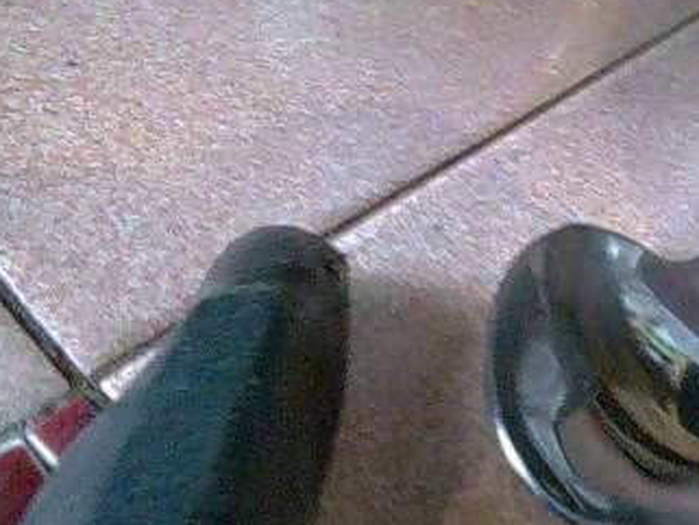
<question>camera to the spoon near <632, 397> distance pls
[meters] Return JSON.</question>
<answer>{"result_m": 0.114}</answer>
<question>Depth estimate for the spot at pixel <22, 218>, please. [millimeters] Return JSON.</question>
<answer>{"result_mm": 111}</answer>
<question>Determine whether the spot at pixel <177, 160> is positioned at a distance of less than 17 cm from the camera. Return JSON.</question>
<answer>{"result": true}</answer>
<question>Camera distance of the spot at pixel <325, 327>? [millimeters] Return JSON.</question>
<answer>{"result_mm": 99}</answer>
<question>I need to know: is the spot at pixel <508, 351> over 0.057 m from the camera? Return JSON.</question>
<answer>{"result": true}</answer>
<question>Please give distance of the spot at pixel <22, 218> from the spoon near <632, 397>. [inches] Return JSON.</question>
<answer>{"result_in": 3.2}</answer>
